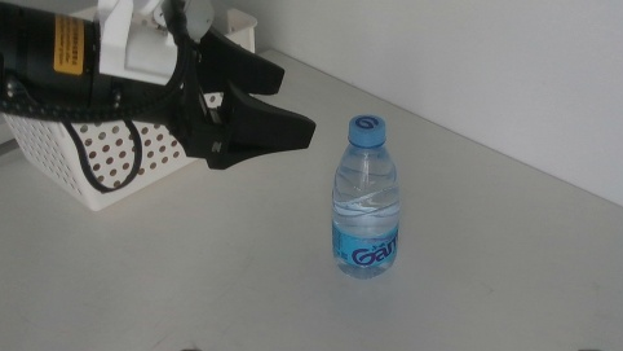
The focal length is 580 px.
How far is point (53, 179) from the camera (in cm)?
68.6
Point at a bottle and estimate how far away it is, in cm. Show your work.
Location: (366, 194)
Endpoints: (332, 195), (399, 197)
Size in the image = sqrt((399 - 332)**2 + (197 - 195)**2) = 67 px
Actual size ~ 6.1 cm
Depth = focal length * actual size / size in the image = 580 * 6.1 / 67 = 52.8 cm
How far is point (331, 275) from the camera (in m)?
0.597
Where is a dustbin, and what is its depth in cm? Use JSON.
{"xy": [104, 169], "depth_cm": 62.0}
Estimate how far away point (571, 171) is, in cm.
69.8
